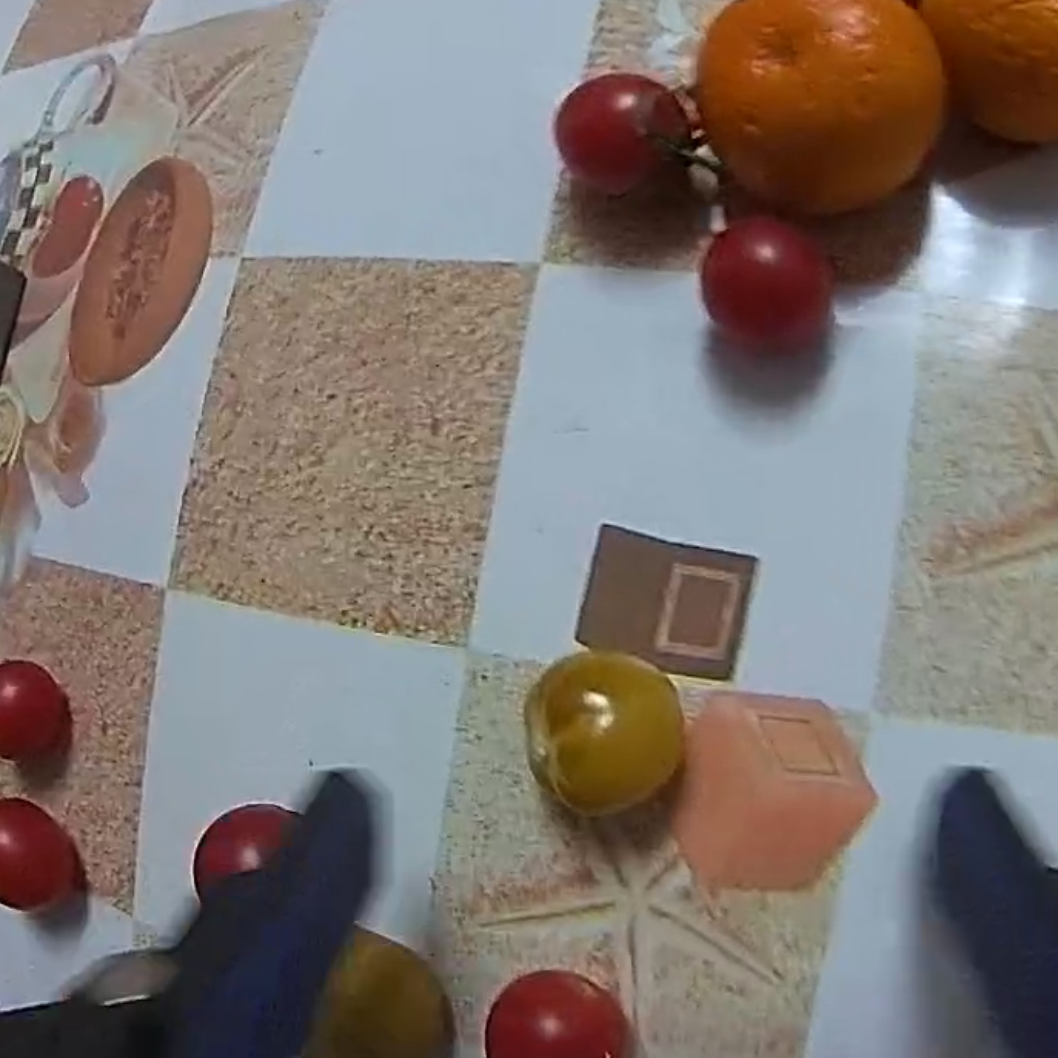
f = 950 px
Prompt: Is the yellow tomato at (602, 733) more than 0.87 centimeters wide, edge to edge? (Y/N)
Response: Y

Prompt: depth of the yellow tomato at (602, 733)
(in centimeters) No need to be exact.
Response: approximately 12 centimeters

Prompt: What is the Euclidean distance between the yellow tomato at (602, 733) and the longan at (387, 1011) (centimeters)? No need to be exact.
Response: approximately 5 centimeters

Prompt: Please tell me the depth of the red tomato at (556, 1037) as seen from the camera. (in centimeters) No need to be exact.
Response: approximately 12 centimeters

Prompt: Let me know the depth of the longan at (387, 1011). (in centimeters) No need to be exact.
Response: approximately 12 centimeters

